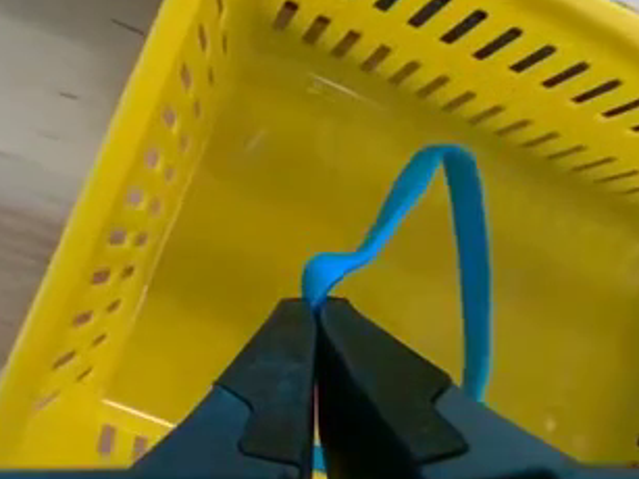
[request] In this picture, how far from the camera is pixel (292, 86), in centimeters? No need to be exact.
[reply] 15
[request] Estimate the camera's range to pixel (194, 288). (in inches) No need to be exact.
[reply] 6
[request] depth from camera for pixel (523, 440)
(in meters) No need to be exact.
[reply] 0.06
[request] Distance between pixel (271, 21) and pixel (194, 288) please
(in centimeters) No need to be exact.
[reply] 6
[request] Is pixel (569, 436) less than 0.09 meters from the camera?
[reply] No.
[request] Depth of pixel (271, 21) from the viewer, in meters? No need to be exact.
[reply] 0.14
